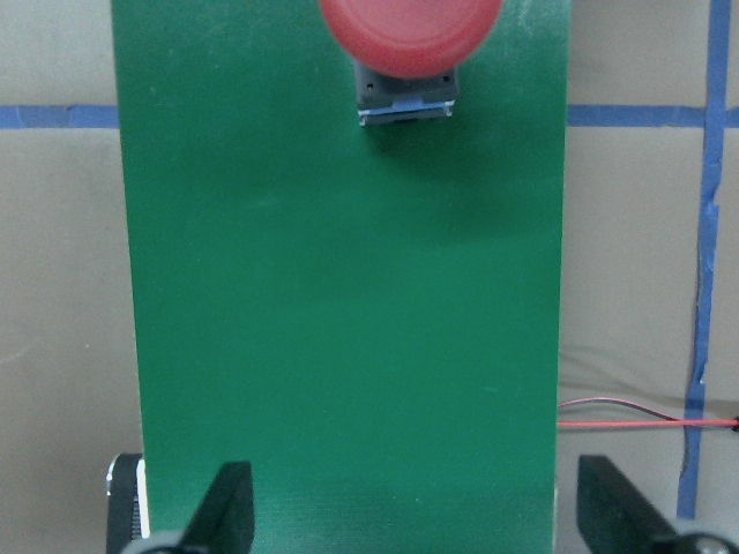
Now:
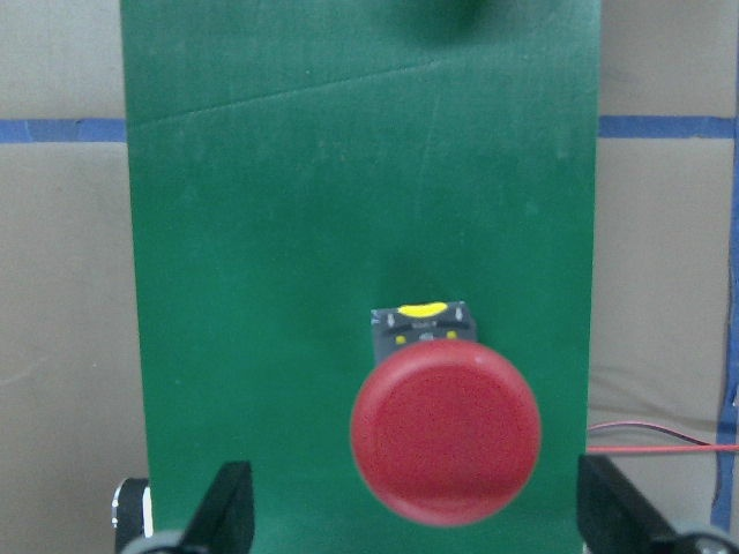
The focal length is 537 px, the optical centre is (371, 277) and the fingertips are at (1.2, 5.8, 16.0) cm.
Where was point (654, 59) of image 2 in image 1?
[627, 50]
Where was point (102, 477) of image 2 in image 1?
[96, 455]
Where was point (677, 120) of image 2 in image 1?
[649, 110]
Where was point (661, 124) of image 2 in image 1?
[633, 113]
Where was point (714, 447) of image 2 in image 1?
[682, 422]
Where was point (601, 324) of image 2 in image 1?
[573, 306]
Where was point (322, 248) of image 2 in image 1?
[310, 229]
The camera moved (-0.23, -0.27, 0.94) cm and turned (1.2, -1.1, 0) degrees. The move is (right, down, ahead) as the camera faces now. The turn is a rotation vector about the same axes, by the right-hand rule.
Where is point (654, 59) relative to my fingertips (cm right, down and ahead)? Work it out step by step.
Same point in image 1: (627, 50)
Lens distortion: small, but the point shifts too little to triangulate reliably
Depth by eye ≈ 23.9 cm
Right of the camera = (x − centre x) × depth / focal length = (654 − 371) × 23.9 / 537 = 12.6 cm
Down from the camera = (y − centre y) × depth / focal length = (59 − 277) × 23.9 / 537 = -9.7 cm
Offset = (right, down, depth) − fingertips = (12.6, -9.7, 23.9) − (1.2, 5.8, 16.0) = (11.4, -15.5, 7.9) cm
Would closing now pinch that exact spot? no
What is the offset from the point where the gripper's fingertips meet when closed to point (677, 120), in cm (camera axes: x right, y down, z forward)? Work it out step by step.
Same point in image 1: (649, 110)
Lens distortion: small
With the camera's turn undone = (649, 110) rotated by (-1.2, 1.1, 0) degrees = (660, 121)
Parallax in x = 660 − 677 = -17 px
Pixels from centre = 660 − 371 = 289 px
Depth = (focal length × move right − pixels from centre × move ahead) / parallax = (537 × (-0.23) − 289 × 0.94) / (-17) = (-123.51 − 271.66) / (-17) = -395.17 / (-17) = 23.2 cm
Right of the camera = (x − centre x) × depth / focal length = (677 − 371) × 23.2 / 537 = 13.2 cm
Down from the camera = (y − centre y) × depth / focal length = (120 − 277) × 23.2 / 537 = -6.8 cm
Offset = (right, down, depth) − fingertips = (13.2, -6.8, 23.2) − (1.2, 5.8, 16.0) = (12.0, -12.6, 7.2) cm
Would closing now pinch that exact spot? no
